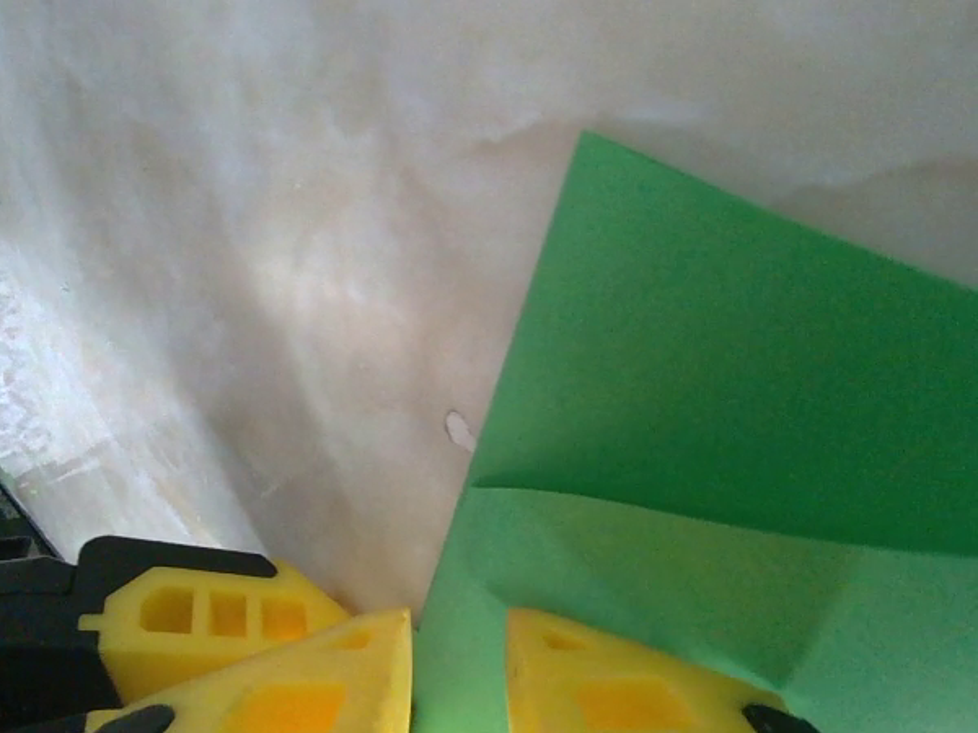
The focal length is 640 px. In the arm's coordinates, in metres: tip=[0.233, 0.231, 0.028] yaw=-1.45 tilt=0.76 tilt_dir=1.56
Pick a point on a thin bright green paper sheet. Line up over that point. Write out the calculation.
Thin bright green paper sheet: pixel (719, 365)
Spot straight below the gripper: (522, 593)
Offset right in the picture ≈ 0.024 m
Offset up in the picture ≈ 0.043 m
Picture right, in the arm's axes = (cos(yaw), sin(yaw)) = (cos(-1.45), sin(-1.45)) = (0.121, -0.993)
Picture up, in the arm's axes = (-sin(yaw), cos(yaw)) = (0.993, 0.121)
Move = offset right * picture right + offset up * picture up = 0.024 * (0.121, -0.993) + 0.043 * (0.993, 0.121) = (0.046, -0.019) m
Target = tip + move = (0.233, 0.231) + (0.046, -0.019) = (0.279, 0.212) m
Distance to move = sqrt(0.046^2 + (-0.019)^2) = 0.050 m
Lined up before moving (within 0.02 m)? 0.050 >= 0.02, so no
